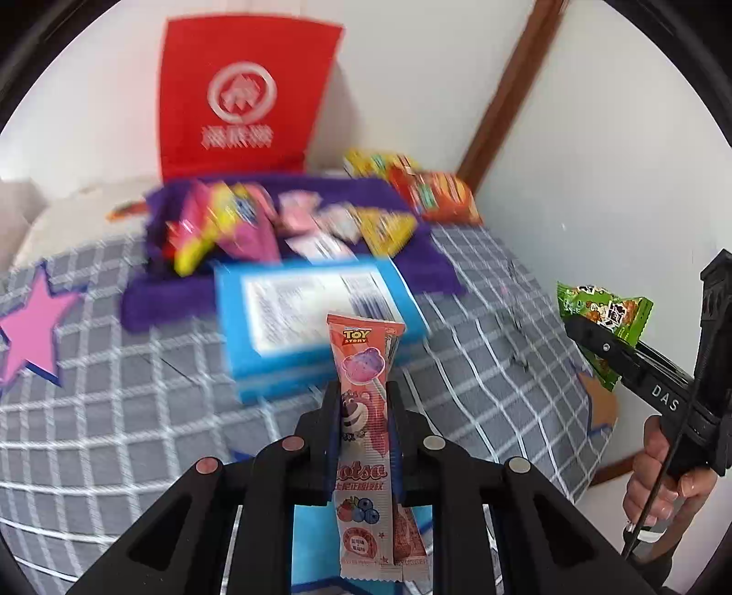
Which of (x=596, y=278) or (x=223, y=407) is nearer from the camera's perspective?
(x=223, y=407)

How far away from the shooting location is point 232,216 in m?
0.211

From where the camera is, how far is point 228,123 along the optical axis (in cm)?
26.9

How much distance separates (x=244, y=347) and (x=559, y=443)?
0.349 metres

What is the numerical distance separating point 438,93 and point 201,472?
2.249 feet

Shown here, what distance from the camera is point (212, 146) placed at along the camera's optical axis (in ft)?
0.944

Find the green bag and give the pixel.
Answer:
[604, 316]

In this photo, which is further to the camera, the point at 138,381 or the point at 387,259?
the point at 387,259

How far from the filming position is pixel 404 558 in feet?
0.241

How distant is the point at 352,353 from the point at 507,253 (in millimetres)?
487

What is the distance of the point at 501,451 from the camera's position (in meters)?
0.227

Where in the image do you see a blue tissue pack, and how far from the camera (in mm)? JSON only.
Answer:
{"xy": [311, 321], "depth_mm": 193}

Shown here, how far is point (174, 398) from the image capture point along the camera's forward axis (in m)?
0.177

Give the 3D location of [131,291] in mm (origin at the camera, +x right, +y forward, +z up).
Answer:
(-197, 180, 23)

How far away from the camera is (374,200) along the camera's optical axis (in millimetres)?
400

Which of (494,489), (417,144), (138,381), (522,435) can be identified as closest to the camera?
(494,489)

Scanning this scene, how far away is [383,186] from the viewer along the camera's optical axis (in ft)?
1.326

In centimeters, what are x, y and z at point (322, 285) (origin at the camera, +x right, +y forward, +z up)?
(-3.0, 21.3, 2.5)

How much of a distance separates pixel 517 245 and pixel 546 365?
39.9 cm

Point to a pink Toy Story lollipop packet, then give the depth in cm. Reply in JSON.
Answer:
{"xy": [366, 426], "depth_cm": 9.7}
